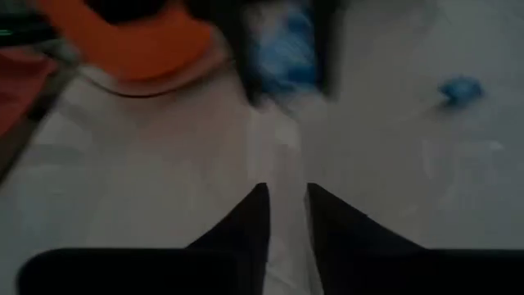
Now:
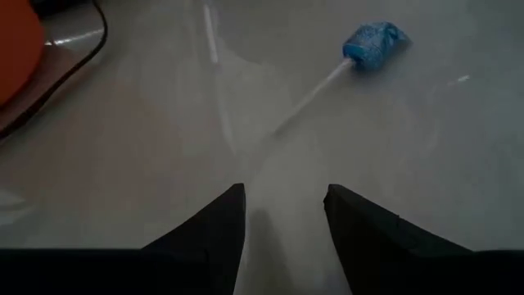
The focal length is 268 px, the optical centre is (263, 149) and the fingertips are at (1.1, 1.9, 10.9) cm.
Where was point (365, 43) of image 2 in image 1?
[460, 89]
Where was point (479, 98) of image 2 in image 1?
out of view
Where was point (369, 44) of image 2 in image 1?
[462, 90]
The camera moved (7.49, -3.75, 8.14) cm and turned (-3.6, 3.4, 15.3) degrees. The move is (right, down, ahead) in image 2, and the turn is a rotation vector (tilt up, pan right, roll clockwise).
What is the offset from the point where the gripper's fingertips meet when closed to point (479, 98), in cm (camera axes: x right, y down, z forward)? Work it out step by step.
In image 1: out of view, so can't triangulate
Estimated depth ≈ 10.4 cm
Right of the camera = (x - centre x) · depth / focal length = (479 - 263) · 10.4 / 268 = 8.4 cm
Down from the camera = (y - centre y) · depth / focal length = (98 - 149) · 10.4 / 268 = -2.0 cm
From the fingertips = (right, down, depth) - fingertips = (8.4, -2.0, 10.4) - (1.1, 1.9, 10.9) = (7.3, -3.9, -0.5) cm
Between the fingers? no
